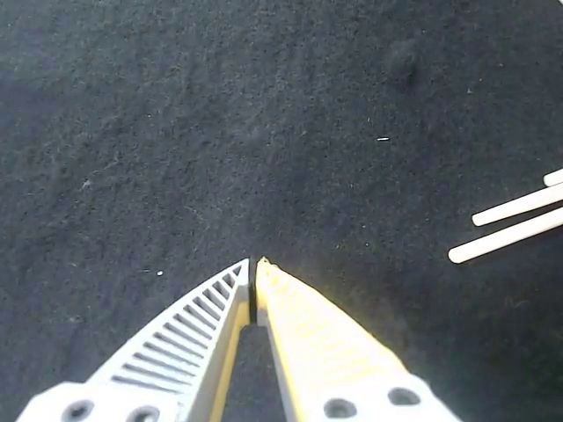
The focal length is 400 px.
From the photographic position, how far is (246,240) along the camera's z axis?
0.560 ft

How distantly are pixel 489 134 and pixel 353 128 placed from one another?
56 mm

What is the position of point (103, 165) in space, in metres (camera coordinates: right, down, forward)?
(-0.082, -0.020, 0.196)

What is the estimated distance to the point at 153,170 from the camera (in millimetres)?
191

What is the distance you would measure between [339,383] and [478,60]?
0.162 m

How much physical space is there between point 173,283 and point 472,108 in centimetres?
14.8

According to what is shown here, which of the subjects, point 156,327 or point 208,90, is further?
point 208,90

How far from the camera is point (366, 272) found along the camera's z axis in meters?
0.158

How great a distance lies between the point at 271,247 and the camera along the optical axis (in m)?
0.168

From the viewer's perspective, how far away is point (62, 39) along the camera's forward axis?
0.229 metres

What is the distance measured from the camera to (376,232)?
0.162 metres

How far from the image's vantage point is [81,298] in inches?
6.93

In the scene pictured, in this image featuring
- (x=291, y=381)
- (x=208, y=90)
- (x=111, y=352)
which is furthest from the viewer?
(x=208, y=90)

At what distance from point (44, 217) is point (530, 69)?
0.230 m

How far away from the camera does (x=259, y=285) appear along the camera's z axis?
124mm

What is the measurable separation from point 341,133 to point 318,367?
0.384ft

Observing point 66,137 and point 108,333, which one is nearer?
point 108,333

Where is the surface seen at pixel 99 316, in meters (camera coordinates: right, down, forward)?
(-0.073, 0.047, 0.172)

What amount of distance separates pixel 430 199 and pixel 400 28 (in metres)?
0.087

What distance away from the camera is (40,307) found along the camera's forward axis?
0.583 ft

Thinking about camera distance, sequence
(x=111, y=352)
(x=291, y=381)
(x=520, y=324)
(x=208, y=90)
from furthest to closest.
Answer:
(x=208, y=90)
(x=111, y=352)
(x=520, y=324)
(x=291, y=381)

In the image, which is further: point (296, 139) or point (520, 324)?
point (296, 139)

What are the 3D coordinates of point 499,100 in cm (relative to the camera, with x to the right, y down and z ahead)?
(9.7, -4.5, 17.1)
